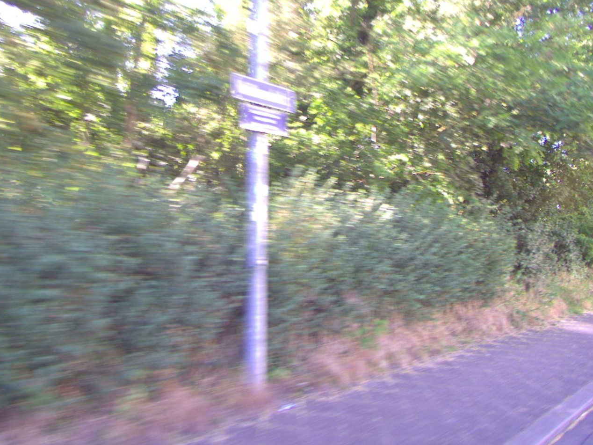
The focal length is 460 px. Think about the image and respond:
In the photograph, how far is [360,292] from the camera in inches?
210

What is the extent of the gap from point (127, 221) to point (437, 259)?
13.5 ft

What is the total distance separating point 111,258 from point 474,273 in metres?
5.37

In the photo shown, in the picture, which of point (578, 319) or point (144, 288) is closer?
point (144, 288)

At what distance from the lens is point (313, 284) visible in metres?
4.89

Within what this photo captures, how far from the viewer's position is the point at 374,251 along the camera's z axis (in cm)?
527

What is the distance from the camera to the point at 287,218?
459 cm

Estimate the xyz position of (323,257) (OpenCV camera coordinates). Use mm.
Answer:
(270, 350, 4949)

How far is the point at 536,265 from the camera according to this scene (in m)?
9.71

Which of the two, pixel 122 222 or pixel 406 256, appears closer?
pixel 122 222

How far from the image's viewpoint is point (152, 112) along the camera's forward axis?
365 cm

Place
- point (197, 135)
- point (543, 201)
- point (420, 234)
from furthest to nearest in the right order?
point (543, 201) → point (197, 135) → point (420, 234)

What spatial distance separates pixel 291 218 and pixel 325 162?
3264 millimetres

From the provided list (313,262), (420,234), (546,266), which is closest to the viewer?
(313,262)

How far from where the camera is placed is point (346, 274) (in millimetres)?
5201

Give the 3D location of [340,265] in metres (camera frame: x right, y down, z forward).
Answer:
(0.45, 0.43, 4.97)

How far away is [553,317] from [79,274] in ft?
27.8

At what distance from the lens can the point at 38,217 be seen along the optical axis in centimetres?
290

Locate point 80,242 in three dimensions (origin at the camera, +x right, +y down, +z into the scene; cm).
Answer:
(-150, 13, 307)

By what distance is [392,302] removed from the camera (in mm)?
6022

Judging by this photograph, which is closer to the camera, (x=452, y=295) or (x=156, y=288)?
(x=156, y=288)

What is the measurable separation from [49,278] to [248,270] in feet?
5.39

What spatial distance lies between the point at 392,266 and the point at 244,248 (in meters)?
2.27
